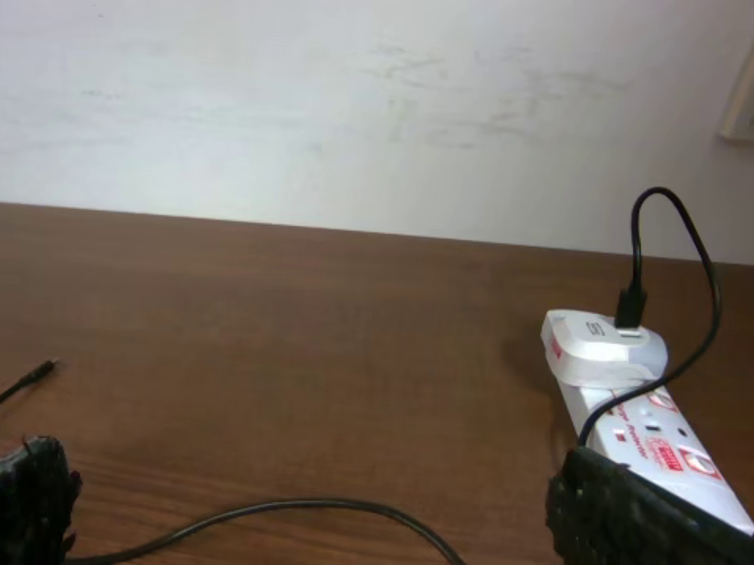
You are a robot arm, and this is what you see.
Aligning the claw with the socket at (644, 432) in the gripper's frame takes 19.7 centimetres to the right and 13.9 centimetres down.
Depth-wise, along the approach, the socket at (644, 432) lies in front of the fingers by 17.0 centimetres.
